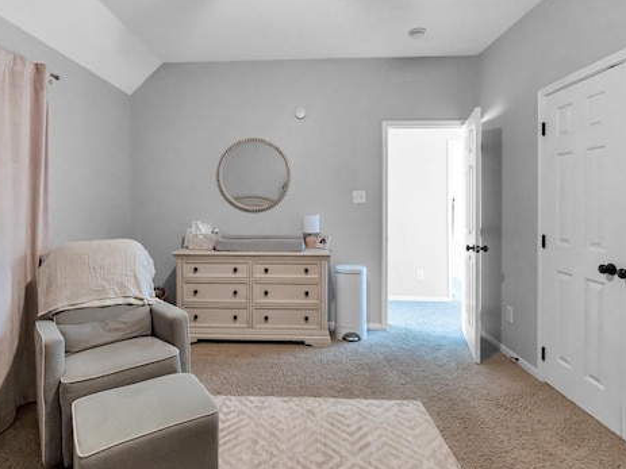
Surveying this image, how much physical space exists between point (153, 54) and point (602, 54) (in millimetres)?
3448

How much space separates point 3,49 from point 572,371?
3803 millimetres

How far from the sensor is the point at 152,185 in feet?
12.0

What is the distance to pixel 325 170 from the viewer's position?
3617mm

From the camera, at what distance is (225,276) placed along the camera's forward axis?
3223 mm

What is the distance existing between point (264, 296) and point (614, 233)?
8.05 ft

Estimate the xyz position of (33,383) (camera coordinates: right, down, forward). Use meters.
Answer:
(-1.70, 0.90, 2.17)

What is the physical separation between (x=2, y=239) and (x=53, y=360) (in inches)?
33.2

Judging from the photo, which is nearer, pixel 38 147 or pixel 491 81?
pixel 38 147

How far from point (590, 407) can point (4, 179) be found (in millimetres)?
3549

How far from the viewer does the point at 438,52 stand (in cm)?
337

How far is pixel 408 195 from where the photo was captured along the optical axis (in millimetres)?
4949

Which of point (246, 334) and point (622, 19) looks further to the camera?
point (246, 334)

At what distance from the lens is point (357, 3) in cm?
255

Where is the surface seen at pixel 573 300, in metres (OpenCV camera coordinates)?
(1.61, 0.41, 2.28)

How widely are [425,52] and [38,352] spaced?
3652mm

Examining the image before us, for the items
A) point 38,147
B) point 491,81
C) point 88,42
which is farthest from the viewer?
point 491,81

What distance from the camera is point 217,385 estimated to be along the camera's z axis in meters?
2.48

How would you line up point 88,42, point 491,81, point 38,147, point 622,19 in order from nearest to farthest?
point 622,19, point 38,147, point 88,42, point 491,81

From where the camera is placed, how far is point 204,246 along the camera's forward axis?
11.1 feet

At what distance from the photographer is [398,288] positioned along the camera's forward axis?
4.97 m

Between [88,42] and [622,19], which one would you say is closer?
[622,19]

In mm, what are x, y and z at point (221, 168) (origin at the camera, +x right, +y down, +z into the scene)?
(-929, -669, 3629)
